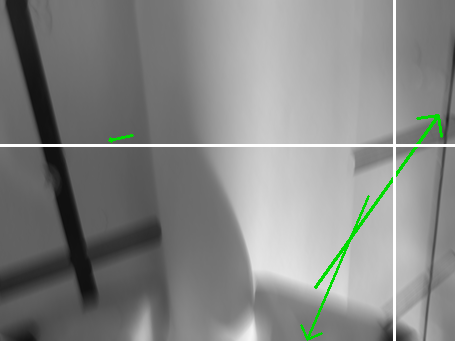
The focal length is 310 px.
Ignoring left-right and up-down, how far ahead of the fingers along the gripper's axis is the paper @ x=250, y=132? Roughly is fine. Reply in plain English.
The remaining forward travel before the fingers are even with the paper @ x=250, y=132 is 2 cm.

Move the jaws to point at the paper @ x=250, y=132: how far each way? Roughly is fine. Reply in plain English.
The lateral and vertical move bringing the gripper in line with the paper @ x=250, y=132 is 1 cm right and 4 cm up.

